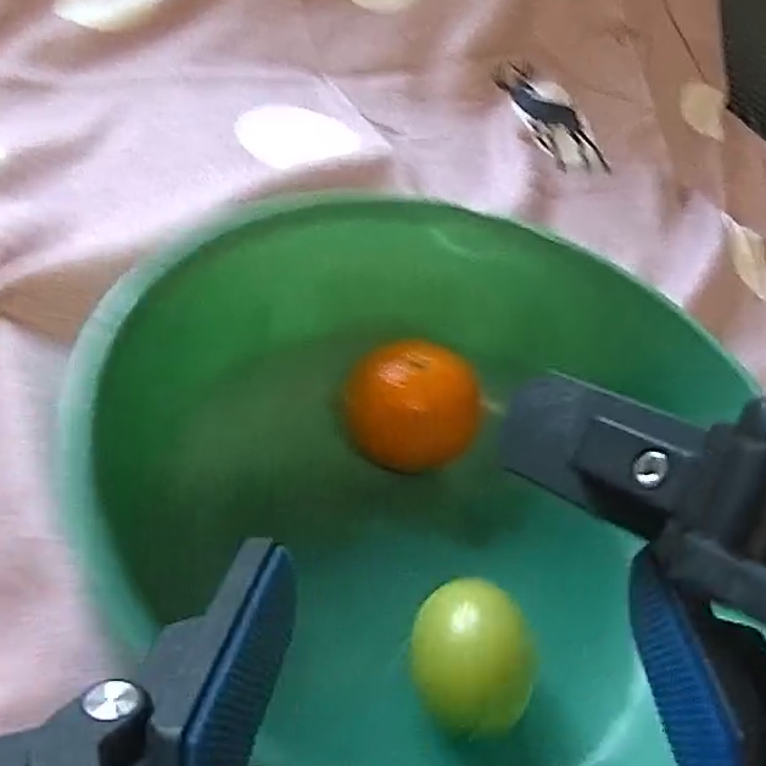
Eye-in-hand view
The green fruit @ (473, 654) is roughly 0.032 meters across.
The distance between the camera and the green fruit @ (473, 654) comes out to 0.170 meters.
